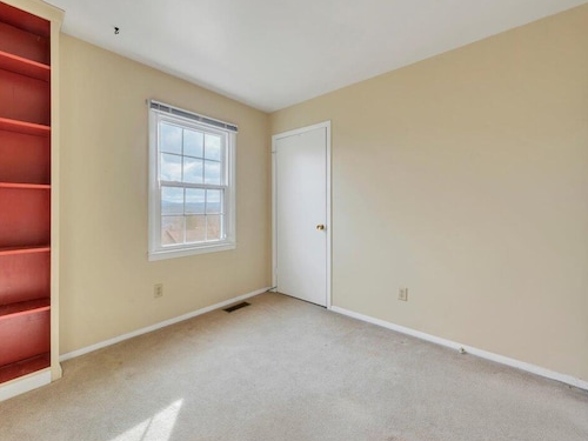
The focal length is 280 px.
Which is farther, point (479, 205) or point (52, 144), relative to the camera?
point (479, 205)

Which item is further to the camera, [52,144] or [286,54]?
[286,54]

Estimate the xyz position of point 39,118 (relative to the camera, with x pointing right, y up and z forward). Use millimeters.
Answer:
(-1854, 743, 1810)

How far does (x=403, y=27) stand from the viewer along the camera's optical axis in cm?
207

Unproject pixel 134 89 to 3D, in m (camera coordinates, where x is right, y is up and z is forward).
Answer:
(-1.44, 1.17, 2.31)

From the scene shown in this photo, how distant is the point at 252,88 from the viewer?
2.99 meters

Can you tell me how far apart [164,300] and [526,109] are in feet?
10.9

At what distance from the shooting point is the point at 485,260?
2356mm

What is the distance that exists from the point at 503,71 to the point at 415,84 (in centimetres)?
62

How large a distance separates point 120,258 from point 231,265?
4.19 feet

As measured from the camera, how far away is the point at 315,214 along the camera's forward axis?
337 cm

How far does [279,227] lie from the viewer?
373 centimetres

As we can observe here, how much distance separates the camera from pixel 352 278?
10.1 feet

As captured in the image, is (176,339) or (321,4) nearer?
(321,4)

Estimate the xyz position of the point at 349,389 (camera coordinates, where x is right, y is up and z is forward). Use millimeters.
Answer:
(337, -1082, 1904)

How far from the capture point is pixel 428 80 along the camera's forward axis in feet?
8.33

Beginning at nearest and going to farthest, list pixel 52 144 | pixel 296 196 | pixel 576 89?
pixel 52 144 < pixel 576 89 < pixel 296 196

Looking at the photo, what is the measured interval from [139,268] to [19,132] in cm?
135

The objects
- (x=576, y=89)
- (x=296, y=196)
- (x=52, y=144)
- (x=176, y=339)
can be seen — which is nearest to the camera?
(x=52, y=144)

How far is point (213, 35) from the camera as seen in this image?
2022 millimetres

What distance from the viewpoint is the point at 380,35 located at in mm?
2159

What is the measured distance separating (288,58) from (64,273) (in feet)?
8.29

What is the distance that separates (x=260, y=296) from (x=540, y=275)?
2.64 m
